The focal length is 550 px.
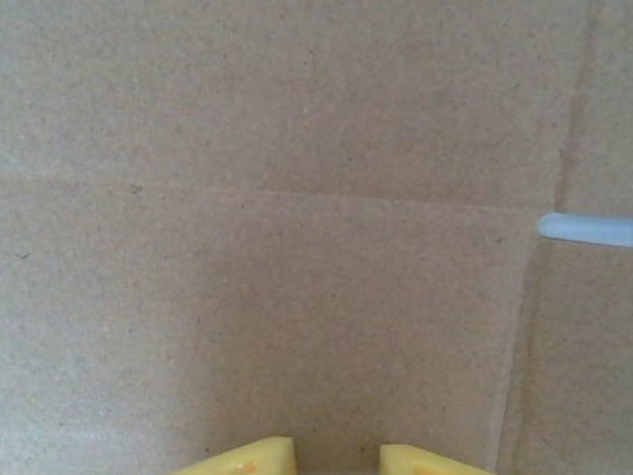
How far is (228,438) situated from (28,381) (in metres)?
0.036

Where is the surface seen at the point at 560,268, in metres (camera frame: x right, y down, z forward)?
(0.042, 0.005, 0.092)

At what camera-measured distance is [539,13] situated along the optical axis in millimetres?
81

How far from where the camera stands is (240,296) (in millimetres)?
93

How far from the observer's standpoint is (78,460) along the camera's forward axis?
0.100 meters

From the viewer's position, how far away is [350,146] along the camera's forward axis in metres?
0.088

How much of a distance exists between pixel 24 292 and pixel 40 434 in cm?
2.8

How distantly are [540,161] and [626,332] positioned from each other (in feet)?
0.111

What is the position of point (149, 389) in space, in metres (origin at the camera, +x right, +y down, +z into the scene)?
(-0.030, 0.028, 0.099)

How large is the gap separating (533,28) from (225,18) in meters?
0.045

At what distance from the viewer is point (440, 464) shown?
78mm

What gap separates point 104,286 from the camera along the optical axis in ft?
0.298

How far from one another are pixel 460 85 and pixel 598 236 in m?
0.035

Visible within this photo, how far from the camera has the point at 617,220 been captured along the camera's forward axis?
9.1 centimetres

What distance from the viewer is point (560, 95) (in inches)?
3.34

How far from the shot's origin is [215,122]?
0.278 feet

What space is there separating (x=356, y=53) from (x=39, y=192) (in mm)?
53

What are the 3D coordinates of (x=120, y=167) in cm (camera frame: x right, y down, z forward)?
(-3.0, -1.1, 8.5)
